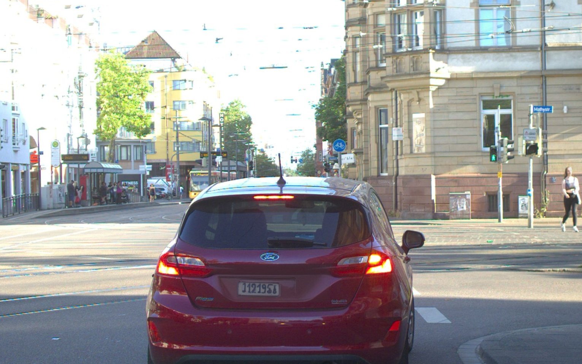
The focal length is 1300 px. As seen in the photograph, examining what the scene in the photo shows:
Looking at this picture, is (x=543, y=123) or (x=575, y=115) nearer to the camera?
(x=543, y=123)

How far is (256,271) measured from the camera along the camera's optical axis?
7.70 meters

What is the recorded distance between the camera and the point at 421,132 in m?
50.2

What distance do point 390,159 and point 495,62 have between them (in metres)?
8.85

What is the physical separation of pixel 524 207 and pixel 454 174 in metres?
2.90

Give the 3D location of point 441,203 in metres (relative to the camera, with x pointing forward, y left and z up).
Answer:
(49.36, -5.70, -0.82)

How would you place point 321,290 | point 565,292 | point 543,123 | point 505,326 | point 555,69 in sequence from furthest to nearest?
point 555,69
point 543,123
point 565,292
point 505,326
point 321,290

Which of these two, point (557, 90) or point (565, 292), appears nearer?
point (565, 292)

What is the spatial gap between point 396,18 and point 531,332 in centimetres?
3849

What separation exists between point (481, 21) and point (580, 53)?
388cm

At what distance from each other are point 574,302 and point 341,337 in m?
8.84

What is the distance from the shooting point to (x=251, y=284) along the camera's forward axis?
772cm

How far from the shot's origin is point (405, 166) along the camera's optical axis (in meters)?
55.8

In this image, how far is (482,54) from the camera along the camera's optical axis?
49.2 m

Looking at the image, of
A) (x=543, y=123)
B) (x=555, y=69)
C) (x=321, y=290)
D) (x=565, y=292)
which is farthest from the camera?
(x=555, y=69)

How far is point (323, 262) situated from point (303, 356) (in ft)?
1.83

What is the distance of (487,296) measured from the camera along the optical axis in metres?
16.4

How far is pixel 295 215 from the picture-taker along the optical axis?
783 cm

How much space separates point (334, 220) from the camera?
7.91 metres

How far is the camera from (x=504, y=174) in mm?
49042

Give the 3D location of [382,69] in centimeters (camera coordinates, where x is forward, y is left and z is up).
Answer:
(5656, -397, 487)

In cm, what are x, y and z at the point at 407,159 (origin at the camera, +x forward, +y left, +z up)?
(5525, -494, 97)

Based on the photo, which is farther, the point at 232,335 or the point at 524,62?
the point at 524,62
